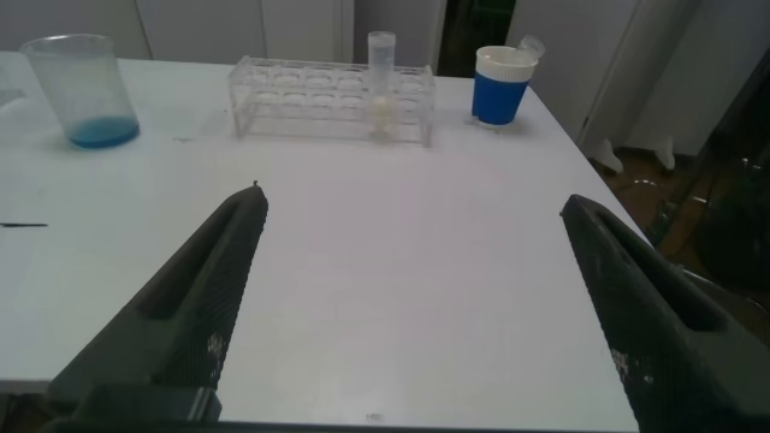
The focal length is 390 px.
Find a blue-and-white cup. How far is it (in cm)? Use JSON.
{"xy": [507, 64], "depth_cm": 51.4}
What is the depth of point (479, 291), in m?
0.316
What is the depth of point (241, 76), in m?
0.458
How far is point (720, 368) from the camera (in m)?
0.067
